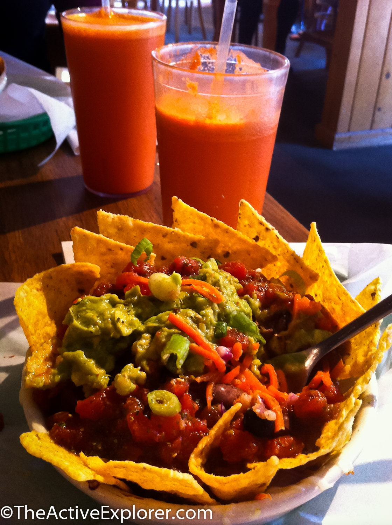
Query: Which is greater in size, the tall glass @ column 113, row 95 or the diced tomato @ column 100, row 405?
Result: The tall glass.
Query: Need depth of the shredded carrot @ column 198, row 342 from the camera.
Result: 0.355 m.
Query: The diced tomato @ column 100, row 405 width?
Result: 0.013 m.
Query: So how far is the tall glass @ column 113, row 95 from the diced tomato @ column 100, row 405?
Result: 0.270 m.
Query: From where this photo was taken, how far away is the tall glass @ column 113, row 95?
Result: 0.535 m.
